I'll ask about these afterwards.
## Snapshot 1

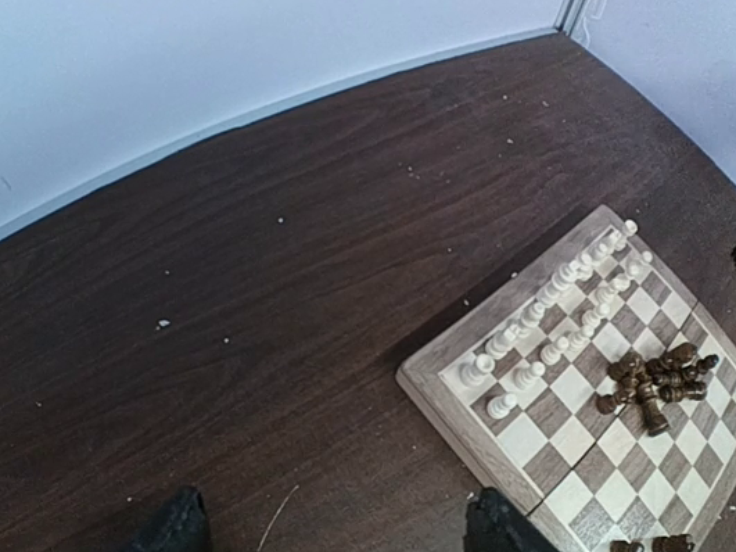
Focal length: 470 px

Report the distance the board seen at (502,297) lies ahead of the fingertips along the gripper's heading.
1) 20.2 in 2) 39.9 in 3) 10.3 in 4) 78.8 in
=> 3)
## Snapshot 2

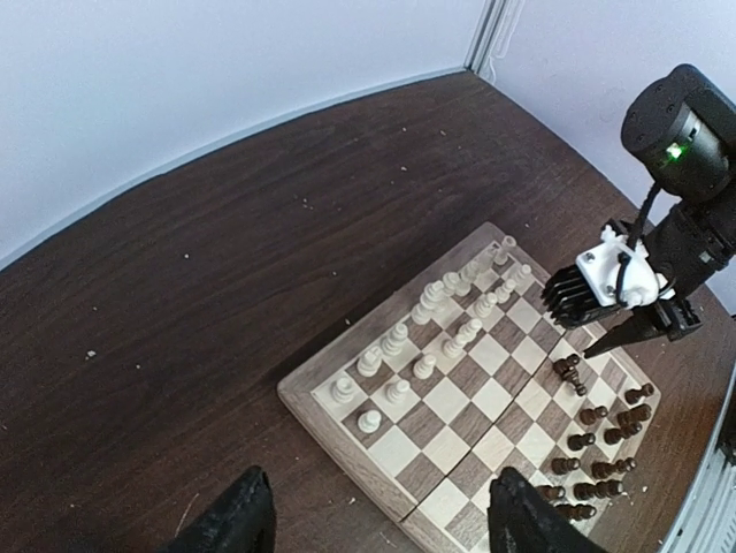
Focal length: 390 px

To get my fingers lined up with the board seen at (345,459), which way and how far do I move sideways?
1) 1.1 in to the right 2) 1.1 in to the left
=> 2)
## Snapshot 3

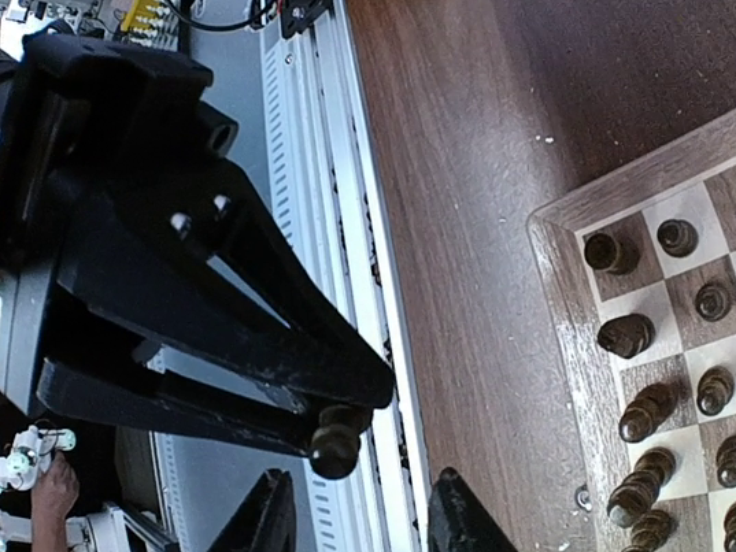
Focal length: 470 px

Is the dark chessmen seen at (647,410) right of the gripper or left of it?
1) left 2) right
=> 2)
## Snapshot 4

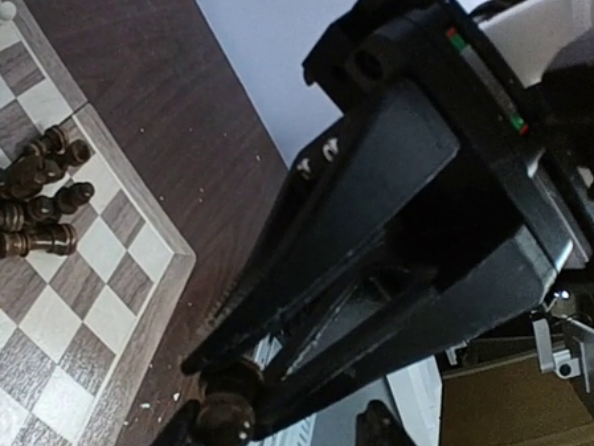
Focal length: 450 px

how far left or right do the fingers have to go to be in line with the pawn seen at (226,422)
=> 0.4 in to the left.
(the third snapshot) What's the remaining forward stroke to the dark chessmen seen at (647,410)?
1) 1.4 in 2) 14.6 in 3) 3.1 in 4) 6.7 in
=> 1)
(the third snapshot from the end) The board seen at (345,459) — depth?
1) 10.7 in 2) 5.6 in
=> 1)
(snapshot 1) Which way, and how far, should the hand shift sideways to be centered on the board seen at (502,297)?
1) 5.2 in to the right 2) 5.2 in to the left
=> 1)
